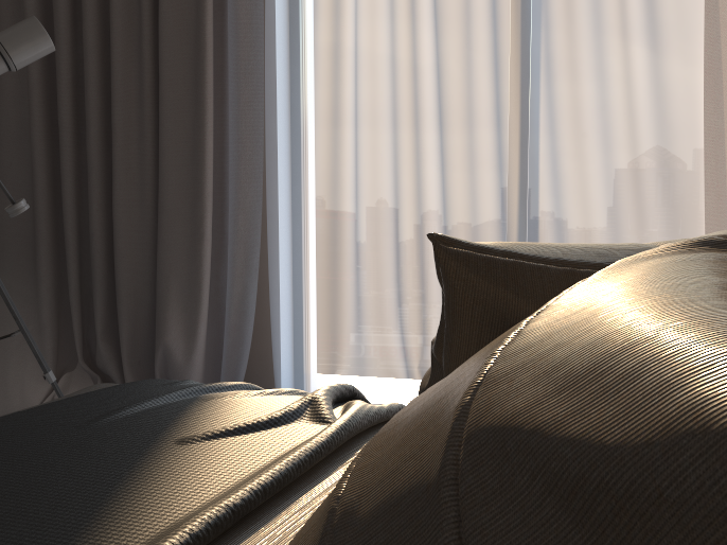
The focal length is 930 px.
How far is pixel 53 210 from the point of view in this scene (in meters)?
3.45

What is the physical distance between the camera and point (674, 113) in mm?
2920

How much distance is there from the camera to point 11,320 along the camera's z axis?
3507mm

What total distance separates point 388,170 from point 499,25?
2.00 ft

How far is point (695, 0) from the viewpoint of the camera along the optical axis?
287 centimetres

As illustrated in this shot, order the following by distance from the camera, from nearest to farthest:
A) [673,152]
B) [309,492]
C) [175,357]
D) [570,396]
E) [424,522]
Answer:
[570,396], [424,522], [309,492], [673,152], [175,357]

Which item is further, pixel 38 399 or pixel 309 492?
pixel 38 399

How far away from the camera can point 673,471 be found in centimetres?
30

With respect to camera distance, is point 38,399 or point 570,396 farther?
point 38,399

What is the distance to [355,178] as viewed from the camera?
3.26 m

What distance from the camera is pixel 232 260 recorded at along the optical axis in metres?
3.25

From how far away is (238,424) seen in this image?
55.0 inches

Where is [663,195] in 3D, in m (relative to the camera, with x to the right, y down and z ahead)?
(0.99, -0.25, 3.00)

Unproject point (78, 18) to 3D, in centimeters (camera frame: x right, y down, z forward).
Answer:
(-100, -90, 337)

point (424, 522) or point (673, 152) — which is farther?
point (673, 152)

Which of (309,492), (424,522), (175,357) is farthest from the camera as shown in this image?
(175,357)

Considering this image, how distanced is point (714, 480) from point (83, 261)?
132 inches

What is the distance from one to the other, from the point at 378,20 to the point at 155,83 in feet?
2.64

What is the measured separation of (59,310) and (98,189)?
0.49 metres

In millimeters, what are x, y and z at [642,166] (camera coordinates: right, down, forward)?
(918, -347, 3004)

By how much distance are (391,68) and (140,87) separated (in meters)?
0.88

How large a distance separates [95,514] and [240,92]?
2.27 metres

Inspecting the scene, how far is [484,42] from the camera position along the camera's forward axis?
3.09 metres
